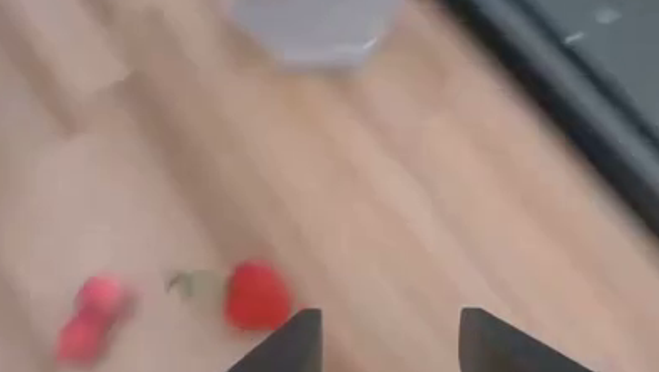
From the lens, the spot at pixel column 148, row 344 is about three hundred eighteen millimetres away.
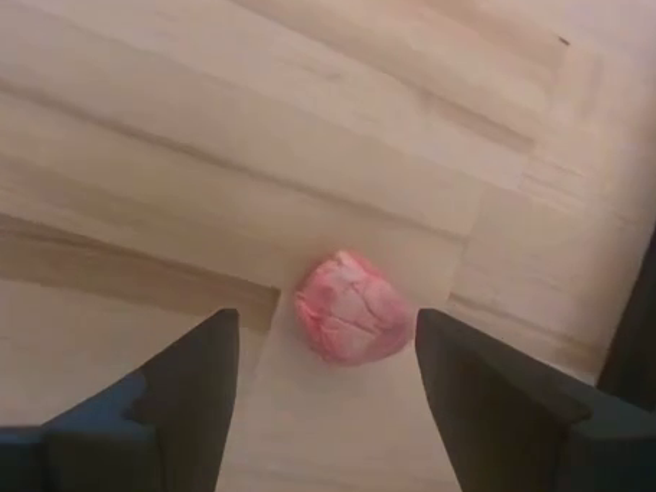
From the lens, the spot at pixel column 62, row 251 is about one hundred six millimetres away.
